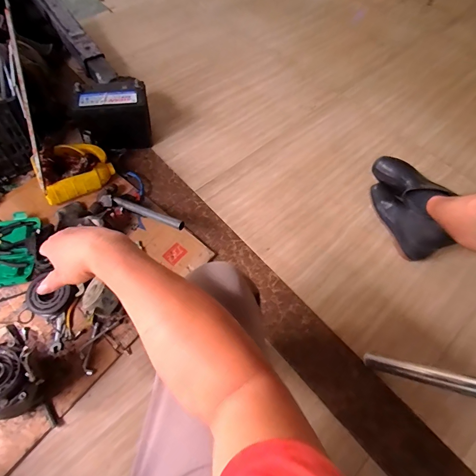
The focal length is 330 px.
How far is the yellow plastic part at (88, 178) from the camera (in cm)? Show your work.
Opposite edges: (101, 148), (50, 205)
Physical span ≈ 24.0 cm
Span in the image = √((101 - 50)² + (205 - 148)²) = 76 px
Distance from the camera = focal length × physical span / span in the image = 330 × 24.0 / 76 = 104.2 cm
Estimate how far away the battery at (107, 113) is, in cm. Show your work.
Opposite edges: (72, 113), (149, 113)
Physical span ≈ 27.1 cm
Span in the image = 149 - 72 = 77 px
Distance from the camera = focal length × physical span / span in the image = 330 × 27.1 / 77 = 116.1 cm
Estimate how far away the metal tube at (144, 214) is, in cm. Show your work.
Opposite edges: (112, 200), (184, 227)
Physical span ≈ 22.0 cm
Span in the image = √((184 - 112)² + (227 - 200)²) = 77 px
Distance from the camera = focal length × physical span / span in the image = 330 × 22.0 / 77 = 94.3 cm
